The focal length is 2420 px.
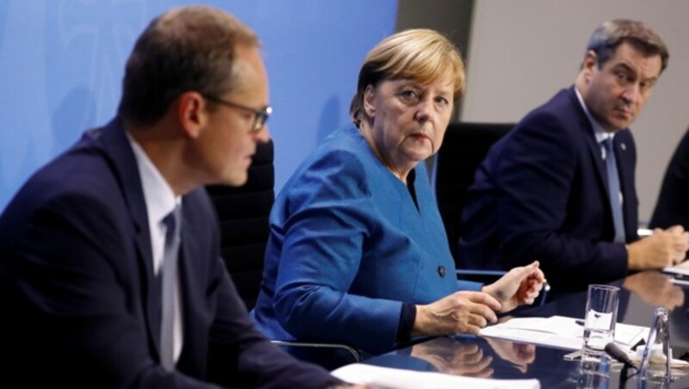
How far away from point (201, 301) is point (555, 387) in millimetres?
971

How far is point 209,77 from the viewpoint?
371cm

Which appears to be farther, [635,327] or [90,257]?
[635,327]

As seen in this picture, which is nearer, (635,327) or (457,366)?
(457,366)

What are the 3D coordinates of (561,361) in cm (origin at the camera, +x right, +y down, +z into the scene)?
(47, 36, 527)

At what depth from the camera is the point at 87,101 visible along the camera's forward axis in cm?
685

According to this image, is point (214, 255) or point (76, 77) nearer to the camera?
point (214, 255)

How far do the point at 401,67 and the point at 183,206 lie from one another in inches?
79.4

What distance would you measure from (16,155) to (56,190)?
2980 mm

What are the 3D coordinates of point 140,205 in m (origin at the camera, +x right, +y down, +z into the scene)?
(-0.31, 0.02, 3.72)

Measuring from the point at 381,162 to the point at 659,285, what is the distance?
2118mm

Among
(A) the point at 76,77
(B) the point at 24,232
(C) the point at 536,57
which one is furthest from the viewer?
(C) the point at 536,57

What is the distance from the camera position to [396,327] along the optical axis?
5.62 metres

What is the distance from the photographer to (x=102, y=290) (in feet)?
11.3

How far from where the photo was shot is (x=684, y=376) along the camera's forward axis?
17.2 ft

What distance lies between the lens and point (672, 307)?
720 cm

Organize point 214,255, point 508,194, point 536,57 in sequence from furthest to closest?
point 536,57 > point 508,194 > point 214,255

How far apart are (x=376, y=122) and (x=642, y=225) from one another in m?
6.80

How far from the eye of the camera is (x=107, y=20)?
6.94 meters

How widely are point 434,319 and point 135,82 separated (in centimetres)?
206

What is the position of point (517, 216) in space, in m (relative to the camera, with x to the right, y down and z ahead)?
(0.61, 0.08, 8.60)

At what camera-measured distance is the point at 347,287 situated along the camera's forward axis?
19.0 feet

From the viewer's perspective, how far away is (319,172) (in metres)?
5.96
